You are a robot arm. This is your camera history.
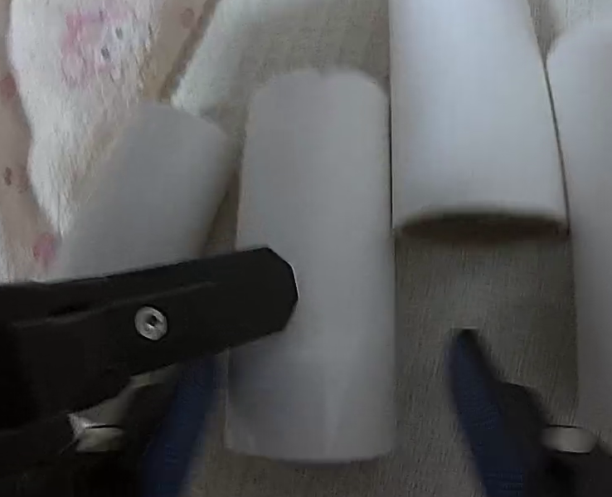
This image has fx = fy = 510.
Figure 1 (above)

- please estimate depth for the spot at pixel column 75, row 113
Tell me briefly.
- I'd say 18.2 centimetres.
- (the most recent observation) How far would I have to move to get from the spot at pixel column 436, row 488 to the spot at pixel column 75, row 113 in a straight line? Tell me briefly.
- 17.9 centimetres
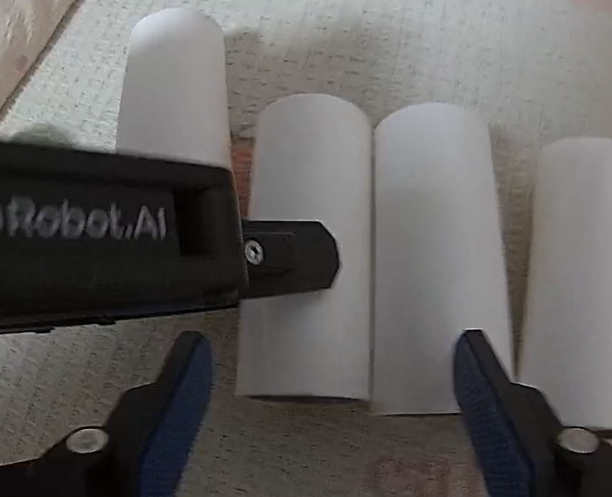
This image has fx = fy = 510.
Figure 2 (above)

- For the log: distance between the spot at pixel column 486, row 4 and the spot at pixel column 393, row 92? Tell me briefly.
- The distance is about 7.2 centimetres.
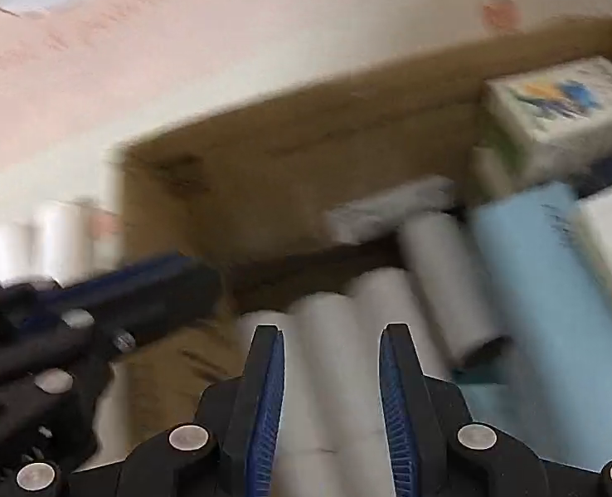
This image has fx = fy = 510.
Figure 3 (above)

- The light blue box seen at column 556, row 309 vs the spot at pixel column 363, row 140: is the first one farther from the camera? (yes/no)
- No
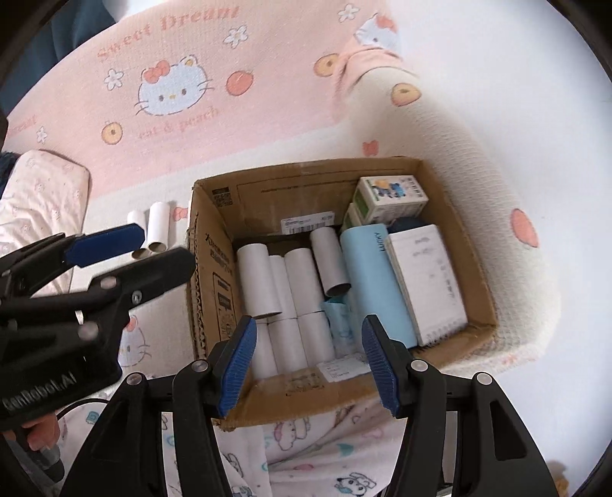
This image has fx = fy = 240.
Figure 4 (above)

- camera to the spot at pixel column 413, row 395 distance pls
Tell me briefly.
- Around 6.5 centimetres.
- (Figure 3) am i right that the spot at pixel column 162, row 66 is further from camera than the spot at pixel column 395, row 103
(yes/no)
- Yes
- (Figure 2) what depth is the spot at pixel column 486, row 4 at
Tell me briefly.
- That's 20.8 centimetres.
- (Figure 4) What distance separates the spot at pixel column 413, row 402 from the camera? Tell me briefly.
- It's 6.3 centimetres away.
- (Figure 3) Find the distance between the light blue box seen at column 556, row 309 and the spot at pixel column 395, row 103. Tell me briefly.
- About 14.2 centimetres.
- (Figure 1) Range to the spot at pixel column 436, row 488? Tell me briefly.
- 11.1 centimetres or so.
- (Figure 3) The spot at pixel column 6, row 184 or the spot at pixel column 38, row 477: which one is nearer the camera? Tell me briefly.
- The spot at pixel column 38, row 477.
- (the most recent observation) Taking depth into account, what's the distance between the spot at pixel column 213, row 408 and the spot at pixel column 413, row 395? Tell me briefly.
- Estimated: 6.9 centimetres.
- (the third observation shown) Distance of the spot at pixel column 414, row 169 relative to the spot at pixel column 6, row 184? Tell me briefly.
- Somewhere around 44.6 centimetres.
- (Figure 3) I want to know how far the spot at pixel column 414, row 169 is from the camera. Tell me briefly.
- The camera is 31.2 centimetres from the spot at pixel column 414, row 169.
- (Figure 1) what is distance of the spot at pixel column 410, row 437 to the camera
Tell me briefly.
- Approximately 11.8 centimetres.
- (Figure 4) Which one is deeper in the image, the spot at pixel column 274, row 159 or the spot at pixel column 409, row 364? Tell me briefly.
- It would be the spot at pixel column 274, row 159.
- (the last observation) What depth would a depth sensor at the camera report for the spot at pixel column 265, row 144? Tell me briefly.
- I'd estimate 42.8 centimetres.
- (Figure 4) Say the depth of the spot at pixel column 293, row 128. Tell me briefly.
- 42.9 centimetres.
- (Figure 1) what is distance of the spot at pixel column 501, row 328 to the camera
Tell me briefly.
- About 11.6 centimetres from the camera.
